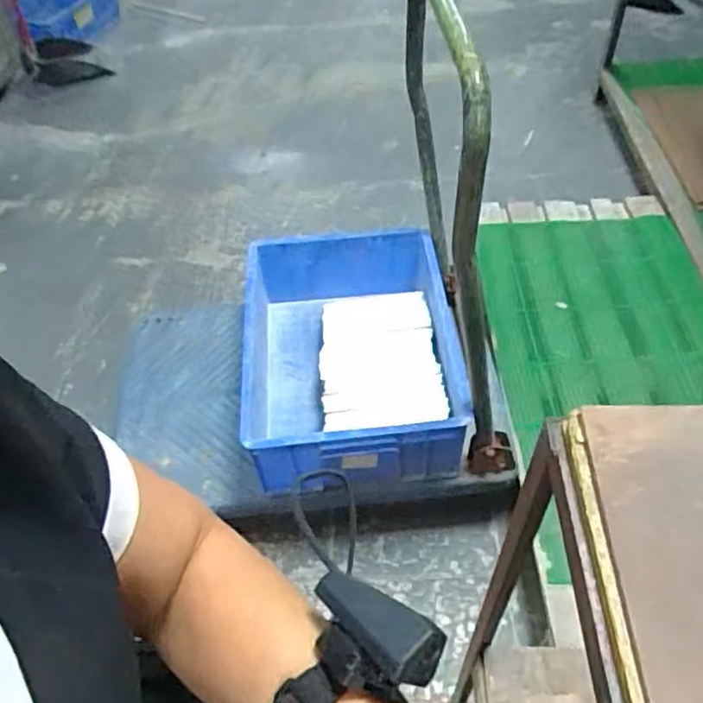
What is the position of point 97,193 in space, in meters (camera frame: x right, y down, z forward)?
(-0.792, -0.494, 2.065)

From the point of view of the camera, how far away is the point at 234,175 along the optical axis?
7.404 ft

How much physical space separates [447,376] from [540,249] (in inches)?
23.24

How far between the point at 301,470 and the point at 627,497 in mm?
705

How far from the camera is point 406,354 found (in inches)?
47.92

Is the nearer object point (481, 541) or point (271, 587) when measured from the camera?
point (271, 587)

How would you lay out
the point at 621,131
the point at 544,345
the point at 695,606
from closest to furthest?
the point at 695,606 → the point at 544,345 → the point at 621,131

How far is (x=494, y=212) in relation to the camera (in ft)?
5.693

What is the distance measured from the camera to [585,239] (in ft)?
5.233

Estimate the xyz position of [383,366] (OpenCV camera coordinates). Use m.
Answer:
(0.059, 0.028, 1.214)

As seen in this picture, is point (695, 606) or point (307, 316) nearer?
point (695, 606)

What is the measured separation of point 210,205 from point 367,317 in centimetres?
95.1

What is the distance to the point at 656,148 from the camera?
76.40 inches

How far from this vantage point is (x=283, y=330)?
1.372 meters

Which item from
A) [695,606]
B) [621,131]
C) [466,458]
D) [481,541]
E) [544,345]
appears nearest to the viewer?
[695,606]

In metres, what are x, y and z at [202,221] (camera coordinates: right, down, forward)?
(-0.446, -0.389, 1.985)

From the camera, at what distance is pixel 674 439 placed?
423 mm

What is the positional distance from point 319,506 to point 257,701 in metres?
0.812

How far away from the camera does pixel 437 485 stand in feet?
3.727

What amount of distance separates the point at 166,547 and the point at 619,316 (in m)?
1.259

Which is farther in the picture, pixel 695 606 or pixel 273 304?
pixel 273 304

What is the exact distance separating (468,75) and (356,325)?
668mm

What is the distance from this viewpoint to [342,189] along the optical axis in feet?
6.745
